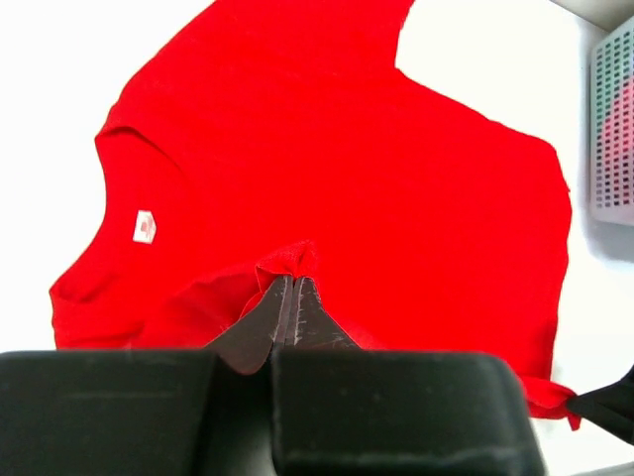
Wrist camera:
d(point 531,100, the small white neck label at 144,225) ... 53.5 centimeters
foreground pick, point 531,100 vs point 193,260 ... point 193,260
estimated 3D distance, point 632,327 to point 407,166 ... 50.7 centimeters
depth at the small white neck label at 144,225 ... 32.7 centimeters
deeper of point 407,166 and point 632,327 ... point 632,327
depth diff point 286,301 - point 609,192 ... -44.3 centimeters
